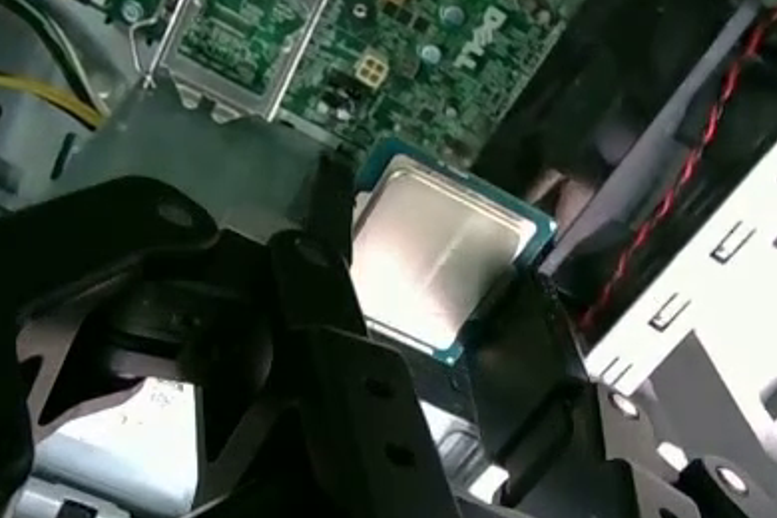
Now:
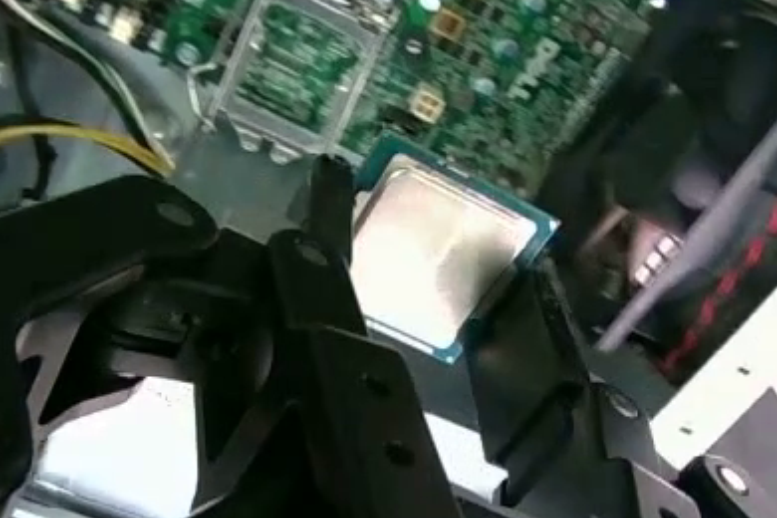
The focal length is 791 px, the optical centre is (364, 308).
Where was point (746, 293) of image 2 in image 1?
[659, 247]
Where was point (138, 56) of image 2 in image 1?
[79, 9]
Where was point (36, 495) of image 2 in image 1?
out of view
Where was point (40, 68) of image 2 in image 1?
out of view
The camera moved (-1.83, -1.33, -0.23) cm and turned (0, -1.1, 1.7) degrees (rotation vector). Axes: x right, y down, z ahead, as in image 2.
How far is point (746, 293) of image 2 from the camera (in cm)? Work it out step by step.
Same point in image 1: (659, 247)
Lens distortion: small
Corrected for the turn = (659, 247) rotated by (0, 1.1, -1.7) degrees = (674, 238)
Shift in x = 674 - 746 = -72 px
Pixels from centre = 674 - 364 = 310 px
Depth = (focal length * move right - pixels from centre * move ahead) / shift = (791 * (-1.83) - 310 * (-0.23)) / (-72) = (-1447.53 - (-71.3)) / (-72) = -1376.23 / (-72) = 19.1 cm
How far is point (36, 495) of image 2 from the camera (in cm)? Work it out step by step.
Same point in image 1: out of view, so can't triangulate
Depth by eye: about 23.7 cm
